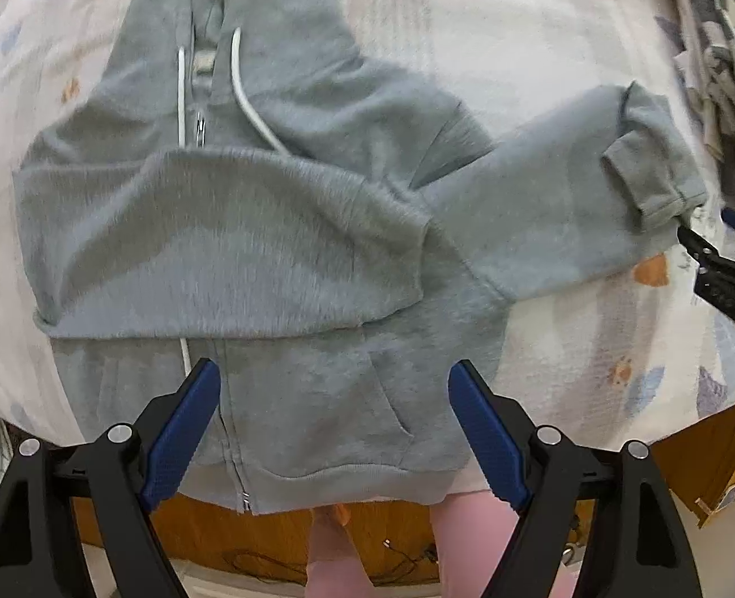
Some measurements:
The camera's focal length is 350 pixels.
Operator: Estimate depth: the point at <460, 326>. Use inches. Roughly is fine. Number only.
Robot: 10
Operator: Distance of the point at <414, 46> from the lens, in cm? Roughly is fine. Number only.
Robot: 23
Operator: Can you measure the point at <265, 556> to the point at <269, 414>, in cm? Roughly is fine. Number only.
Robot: 128
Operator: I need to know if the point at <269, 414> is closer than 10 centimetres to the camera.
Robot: no
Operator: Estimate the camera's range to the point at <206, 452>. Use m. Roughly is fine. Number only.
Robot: 0.27
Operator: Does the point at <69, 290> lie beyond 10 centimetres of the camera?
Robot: yes
